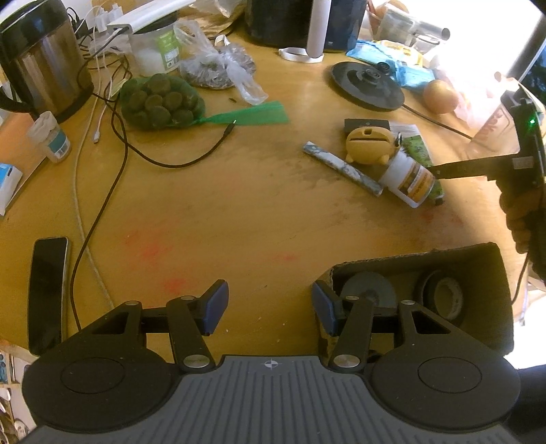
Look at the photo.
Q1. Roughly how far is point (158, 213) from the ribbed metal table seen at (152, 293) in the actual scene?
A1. No ribbed metal table in view.

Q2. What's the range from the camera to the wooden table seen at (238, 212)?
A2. About 23.9 centimeters.

